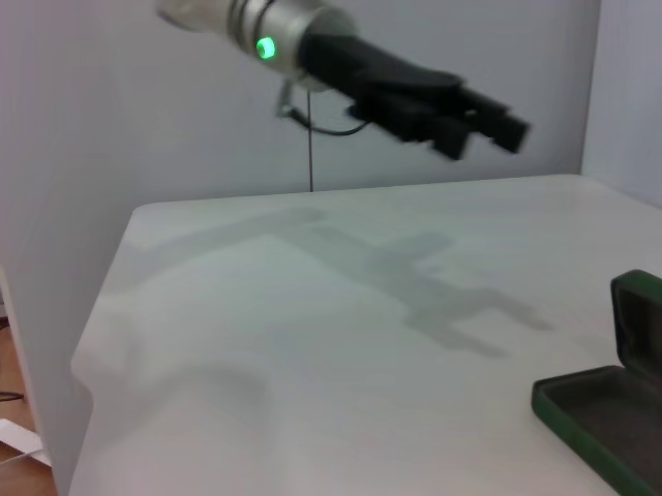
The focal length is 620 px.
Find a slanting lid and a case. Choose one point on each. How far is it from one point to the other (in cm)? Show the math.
Slanting lid: pixel (635, 289), depth ~ 35.0 cm
Case: pixel (603, 410), depth ~ 34.7 cm
Offset in the image plane ~ 6.9 cm
Depth offset = 35.0 - 34.7 = 0.3 cm
Total distance = sqrt(offset in the image plane**2 + depth offset**2) = sqrt(6.9**2 + 0.3**2) = 6.9 cm
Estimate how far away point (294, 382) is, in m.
0.40
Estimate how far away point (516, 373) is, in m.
0.41
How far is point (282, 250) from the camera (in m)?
0.61
